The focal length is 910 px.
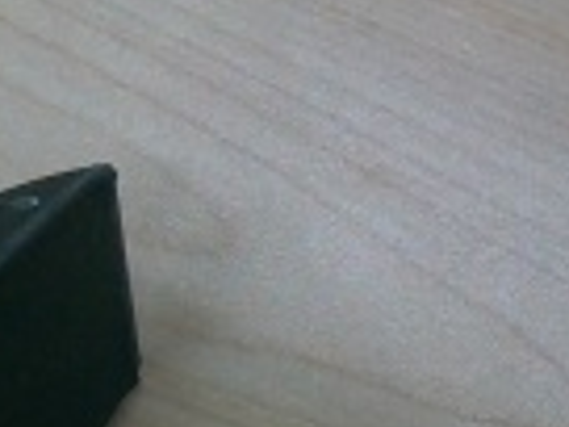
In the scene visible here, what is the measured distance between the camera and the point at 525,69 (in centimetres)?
10.7

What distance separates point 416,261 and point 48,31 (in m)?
0.057

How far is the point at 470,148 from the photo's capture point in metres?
0.105

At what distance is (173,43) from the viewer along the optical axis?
118 millimetres

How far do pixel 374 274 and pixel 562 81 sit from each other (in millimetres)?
33

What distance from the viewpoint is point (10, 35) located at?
0.124 m

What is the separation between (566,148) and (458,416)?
33 mm

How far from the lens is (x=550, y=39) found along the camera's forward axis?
4.25 inches

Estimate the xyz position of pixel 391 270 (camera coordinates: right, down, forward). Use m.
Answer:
(0.012, 0.006, 0.101)

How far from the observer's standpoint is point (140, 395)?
102mm

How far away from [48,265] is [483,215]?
0.047 m

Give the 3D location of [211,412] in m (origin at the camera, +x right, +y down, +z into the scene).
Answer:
(-0.007, 0.020, 0.099)

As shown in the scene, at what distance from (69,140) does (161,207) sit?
1.5 centimetres

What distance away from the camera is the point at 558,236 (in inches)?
3.88

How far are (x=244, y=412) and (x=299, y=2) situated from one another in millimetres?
51

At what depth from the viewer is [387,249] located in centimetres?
10.2

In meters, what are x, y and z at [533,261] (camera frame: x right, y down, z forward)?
(0.027, 0.005, 0.098)

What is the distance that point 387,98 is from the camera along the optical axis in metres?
0.109
